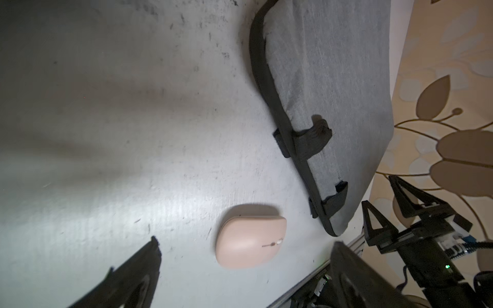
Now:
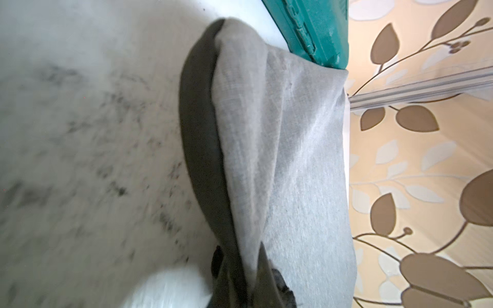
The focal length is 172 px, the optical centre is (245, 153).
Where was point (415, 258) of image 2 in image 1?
[457, 135]
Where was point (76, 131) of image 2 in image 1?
out of view
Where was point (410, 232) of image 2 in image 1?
[459, 112]
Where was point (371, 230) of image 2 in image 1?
[415, 116]
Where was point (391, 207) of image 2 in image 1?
[445, 90]
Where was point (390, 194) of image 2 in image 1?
[447, 76]
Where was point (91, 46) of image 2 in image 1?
out of view
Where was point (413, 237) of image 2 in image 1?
[461, 116]
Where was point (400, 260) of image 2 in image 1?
[439, 139]
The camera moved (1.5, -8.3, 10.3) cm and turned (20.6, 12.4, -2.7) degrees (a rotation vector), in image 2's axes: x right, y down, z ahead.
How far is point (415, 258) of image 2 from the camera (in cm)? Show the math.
Same point in image 1: (457, 135)
Lens distortion: small, but non-square pixels can throw off triangulation
Depth ≈ 41.6 cm
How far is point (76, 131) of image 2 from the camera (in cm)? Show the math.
Same point in image 1: out of view, so can't triangulate
Depth ≈ 6.9 cm
